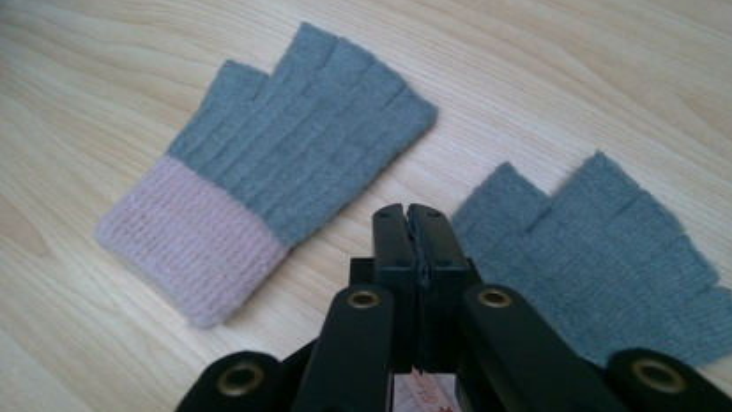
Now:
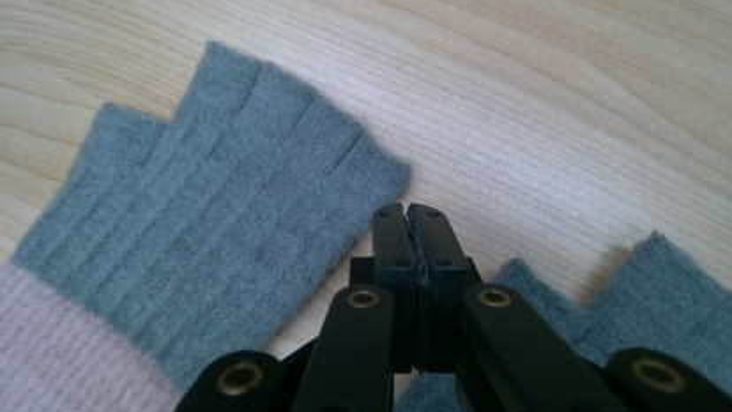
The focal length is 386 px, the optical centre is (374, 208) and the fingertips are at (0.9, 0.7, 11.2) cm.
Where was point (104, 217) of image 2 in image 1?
[227, 131]
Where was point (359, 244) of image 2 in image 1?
[400, 157]
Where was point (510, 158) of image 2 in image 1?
[505, 108]
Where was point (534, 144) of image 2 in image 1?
[522, 99]
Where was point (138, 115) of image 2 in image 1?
[250, 68]
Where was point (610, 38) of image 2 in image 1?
[579, 33]
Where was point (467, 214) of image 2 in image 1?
[474, 142]
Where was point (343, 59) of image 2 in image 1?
[393, 39]
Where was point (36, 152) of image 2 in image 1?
[175, 91]
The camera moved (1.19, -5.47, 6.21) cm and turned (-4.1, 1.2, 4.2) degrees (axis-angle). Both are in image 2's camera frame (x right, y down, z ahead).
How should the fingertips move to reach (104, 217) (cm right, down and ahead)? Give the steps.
Match in image 1: (227, 131)
Lens distortion: small
Without the rotation = (227, 131) rotated by (4.1, -1.2, -4.2) degrees = (209, 113)
Shift in x = 209 - 104 = 105 px
Pixels from centre = 209 - 374 = -165 px
Depth = (focal length * move right - pixels from centre * move ahead) / shift = (386 * 1.19 - (-165) * 6.21) / 105 = (459.34 - (-1024.65)) / 105 = 1483.99 / 105 = 14.1 cm
Right of the camera ~ -10.0 cm
Down from the camera ~ 0.4 cm
From the fingertips = (right, down, depth) - fingertips = (-10.0, 0.4, 14.1) - (0.9, 0.7, 11.2) = (-10.9, -0.3, 2.9) cm
Between the fingers? no
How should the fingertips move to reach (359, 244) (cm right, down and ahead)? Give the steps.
Match in image 1: (400, 157)
Lens distortion: small
Without the rotation = (400, 157) rotated by (4.1, -1.2, -4.2) degrees = (387, 127)
Shift in y = 127 - 244 = -117 px
Pixels from centre = 127 - 208 = -81 px
Depth = (focal length * move down - pixels from centre * move ahead) / shift = (386 * (-5.47) - (-81) * 6.21) / (-117) = (-2111.42 - (-503.01)) / (-117) = -1608.41 / (-117) = 13.7 cm
Right of the camera = (x - centre x) * depth / focal length = (359 - 374) * 13.7 / 386 = -0.5 cm
Down from the camera = (y - centre y) * depth / focal length = (244 - 208) * 13.7 / 386 = 1.3 cm
From the fingertips = (right, down, depth) - fingertips = (-0.5, 1.3, 13.7) - (0.9, 0.7, 11.2) = (-1.4, 0.6, 2.5) cm
Between the fingers? no
